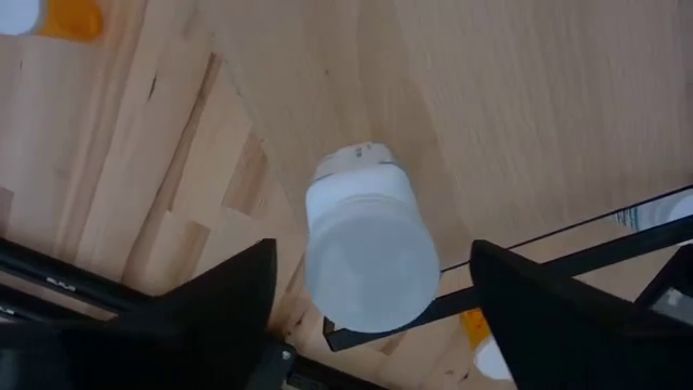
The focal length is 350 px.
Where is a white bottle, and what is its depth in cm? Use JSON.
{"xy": [371, 255], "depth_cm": 9.6}
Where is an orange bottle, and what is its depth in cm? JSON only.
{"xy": [66, 20], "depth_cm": 25.4}
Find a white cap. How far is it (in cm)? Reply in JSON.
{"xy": [29, 20], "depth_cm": 23.0}
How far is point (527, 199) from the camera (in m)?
0.180
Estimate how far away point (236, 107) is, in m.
0.309
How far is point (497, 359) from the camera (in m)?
0.311
